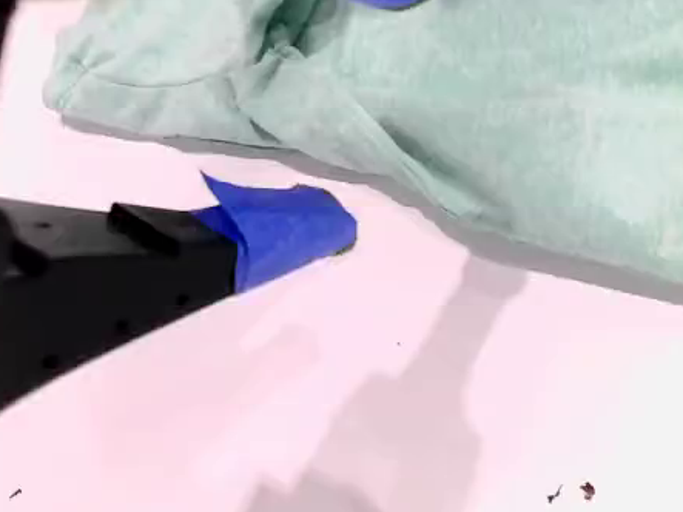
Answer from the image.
How far off is the spot at column 319, row 441 from whoever took this picture?
About 15.9 cm.
Depth estimate for the spot at column 82, row 161, please.
About 24.3 cm.
What's farther from the viewpoint: the spot at column 110, row 193 or the spot at column 403, row 410?
The spot at column 110, row 193.
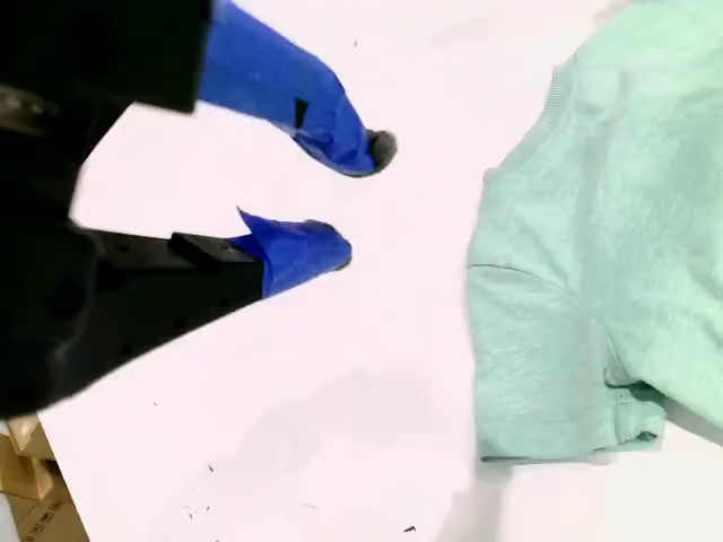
How far off is the spot at column 163, row 414 from whoever took this picture?
About 29.5 cm.
Depth estimate for the spot at column 342, row 324, please.
About 23.9 cm.
What's farther from the viewpoint: the spot at column 501, row 427 or the spot at column 277, row 314?
The spot at column 277, row 314.
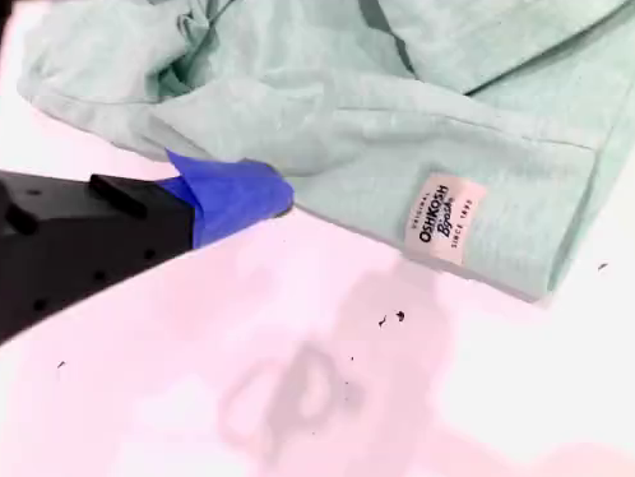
How far off is the spot at column 75, row 463 from whoever took this picture?
About 25.1 cm.
Depth estimate for the spot at column 548, row 338, please.
About 14.0 cm.
What's farther from the viewpoint: the spot at column 443, row 449 or the spot at column 186, row 353?
The spot at column 186, row 353.
